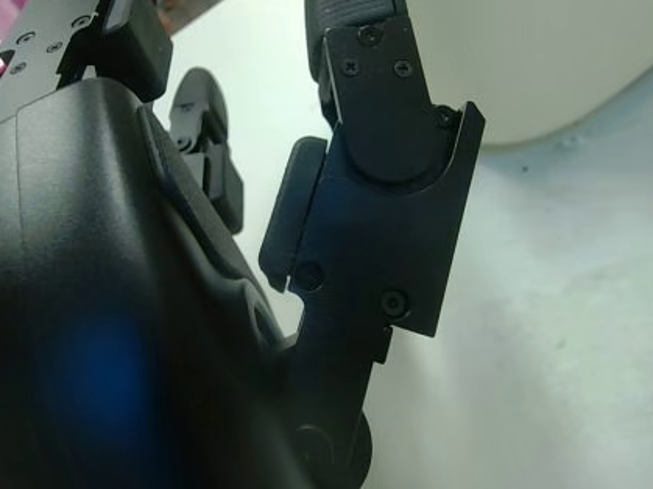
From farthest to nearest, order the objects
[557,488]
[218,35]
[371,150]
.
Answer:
1. [218,35]
2. [557,488]
3. [371,150]

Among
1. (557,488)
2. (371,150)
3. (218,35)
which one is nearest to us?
(371,150)

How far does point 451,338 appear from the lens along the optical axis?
15.4cm

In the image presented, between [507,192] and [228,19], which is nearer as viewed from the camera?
[507,192]

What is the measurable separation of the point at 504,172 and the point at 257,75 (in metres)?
0.270

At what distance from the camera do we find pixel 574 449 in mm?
122

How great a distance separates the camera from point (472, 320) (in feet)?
0.504

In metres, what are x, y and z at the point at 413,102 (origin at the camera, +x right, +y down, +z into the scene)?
(0.015, -0.024, 0.077)

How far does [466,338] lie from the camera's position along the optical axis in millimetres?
151

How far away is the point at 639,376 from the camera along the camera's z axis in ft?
0.405

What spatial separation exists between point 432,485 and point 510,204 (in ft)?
0.310

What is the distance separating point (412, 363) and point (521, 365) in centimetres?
3.2

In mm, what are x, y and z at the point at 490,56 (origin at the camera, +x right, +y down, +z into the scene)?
(52, -60, 149)

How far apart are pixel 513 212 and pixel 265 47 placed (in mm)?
328

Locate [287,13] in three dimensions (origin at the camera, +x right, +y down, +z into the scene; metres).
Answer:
(-0.038, -0.230, 0.440)

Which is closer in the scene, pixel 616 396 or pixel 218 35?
pixel 616 396

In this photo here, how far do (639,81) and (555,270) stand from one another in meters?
0.081

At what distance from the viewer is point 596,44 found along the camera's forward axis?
0.154 meters

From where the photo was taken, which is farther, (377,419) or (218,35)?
(218,35)

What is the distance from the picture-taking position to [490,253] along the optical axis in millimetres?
164

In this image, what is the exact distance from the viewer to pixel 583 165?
0.164m

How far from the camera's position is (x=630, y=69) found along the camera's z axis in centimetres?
16.3

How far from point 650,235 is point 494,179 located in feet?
0.175
